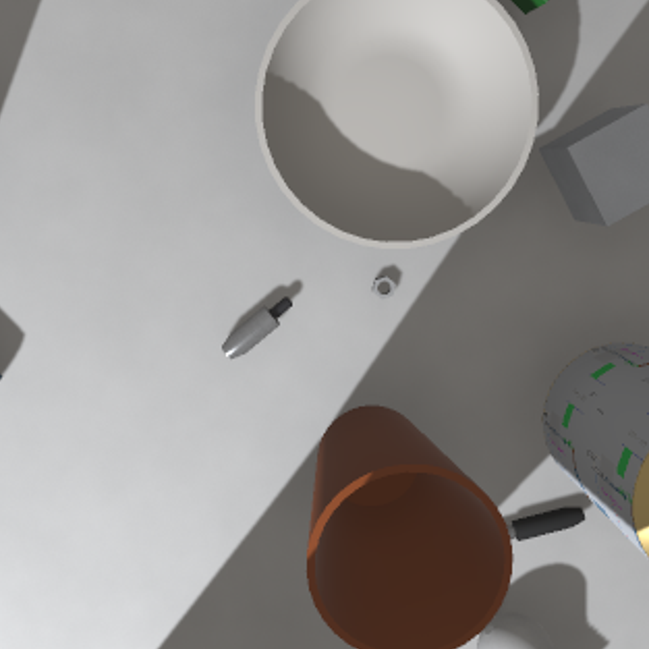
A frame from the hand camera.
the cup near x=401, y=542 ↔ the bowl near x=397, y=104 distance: 7.7 in.
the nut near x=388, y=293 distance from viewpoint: 15.9 in.
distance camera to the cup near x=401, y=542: 15.4 in.
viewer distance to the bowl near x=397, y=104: 15.3 in.
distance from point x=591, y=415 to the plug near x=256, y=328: 5.9 in.
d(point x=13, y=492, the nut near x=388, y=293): 8.0 in.
